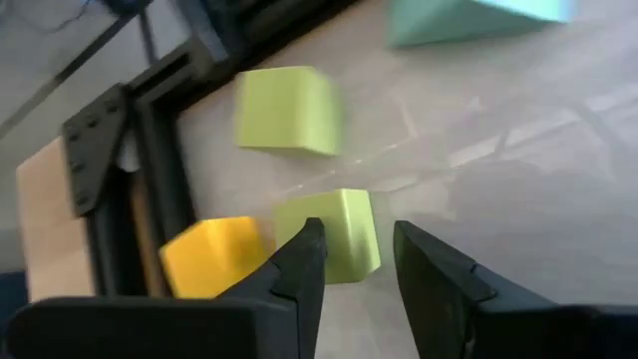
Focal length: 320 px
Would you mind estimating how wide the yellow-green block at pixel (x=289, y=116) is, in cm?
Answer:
Maybe 2.9 centimeters.
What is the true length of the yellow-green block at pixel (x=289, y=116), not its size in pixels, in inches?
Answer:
1.7 inches or so.
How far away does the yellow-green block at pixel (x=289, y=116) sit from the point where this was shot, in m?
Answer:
It's roughly 0.108 meters from the lens.
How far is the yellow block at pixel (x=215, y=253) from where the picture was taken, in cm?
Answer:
The camera is 12.4 centimeters from the yellow block at pixel (x=215, y=253).
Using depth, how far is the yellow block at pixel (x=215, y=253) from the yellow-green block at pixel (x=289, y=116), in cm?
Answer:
Straight line: 6.0 centimeters.
